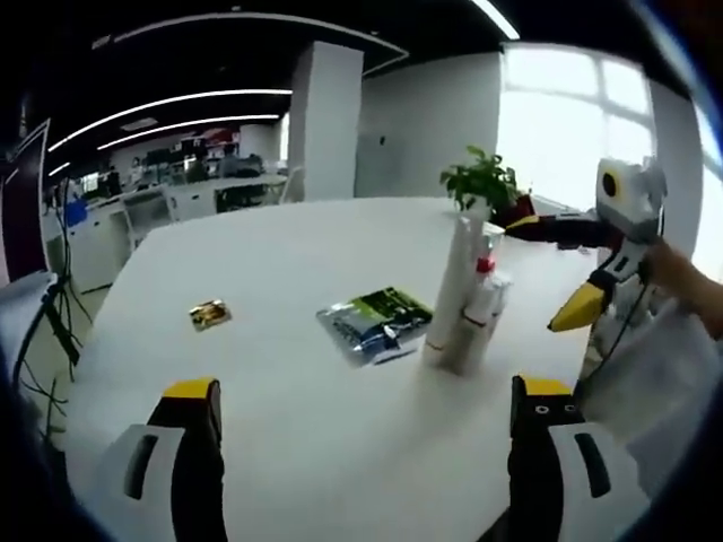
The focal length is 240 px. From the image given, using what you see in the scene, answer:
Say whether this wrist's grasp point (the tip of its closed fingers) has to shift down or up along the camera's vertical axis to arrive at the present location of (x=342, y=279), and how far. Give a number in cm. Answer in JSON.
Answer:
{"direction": "up", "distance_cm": 3.5}

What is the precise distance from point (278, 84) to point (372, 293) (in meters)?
5.325

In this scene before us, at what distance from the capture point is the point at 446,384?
0.801 ft

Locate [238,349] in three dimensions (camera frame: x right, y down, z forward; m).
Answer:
(-0.165, 0.101, 0.266)

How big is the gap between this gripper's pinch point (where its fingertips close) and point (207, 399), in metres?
0.083

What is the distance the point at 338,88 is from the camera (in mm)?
2279

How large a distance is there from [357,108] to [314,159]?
892mm

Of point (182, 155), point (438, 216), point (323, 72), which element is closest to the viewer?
point (438, 216)

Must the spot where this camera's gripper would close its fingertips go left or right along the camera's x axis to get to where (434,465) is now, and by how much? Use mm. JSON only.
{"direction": "right", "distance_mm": 63}

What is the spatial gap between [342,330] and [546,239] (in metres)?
0.286

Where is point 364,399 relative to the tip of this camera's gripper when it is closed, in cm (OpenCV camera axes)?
(0.0, 8.4, 10.1)

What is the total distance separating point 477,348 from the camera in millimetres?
236

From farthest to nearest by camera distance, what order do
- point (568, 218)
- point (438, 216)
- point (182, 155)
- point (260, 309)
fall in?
point (182, 155) → point (438, 216) → point (260, 309) → point (568, 218)

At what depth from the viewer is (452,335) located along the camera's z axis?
0.244m

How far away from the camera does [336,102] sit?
7.749 feet

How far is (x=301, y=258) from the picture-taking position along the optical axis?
0.528 m

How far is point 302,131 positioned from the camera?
2.421m

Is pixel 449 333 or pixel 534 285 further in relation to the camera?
pixel 534 285

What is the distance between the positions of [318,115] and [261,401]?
293.8 cm

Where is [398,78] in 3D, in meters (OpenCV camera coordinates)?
(0.455, -2.754, 2.585)

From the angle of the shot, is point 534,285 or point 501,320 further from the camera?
point 534,285

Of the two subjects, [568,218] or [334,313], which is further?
[334,313]

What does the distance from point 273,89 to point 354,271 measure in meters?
5.201

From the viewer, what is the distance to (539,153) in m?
1.648

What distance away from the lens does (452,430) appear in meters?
0.188

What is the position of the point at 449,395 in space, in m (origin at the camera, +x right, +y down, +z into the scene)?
(0.092, 0.139, 0.229)

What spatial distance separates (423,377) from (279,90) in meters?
5.493
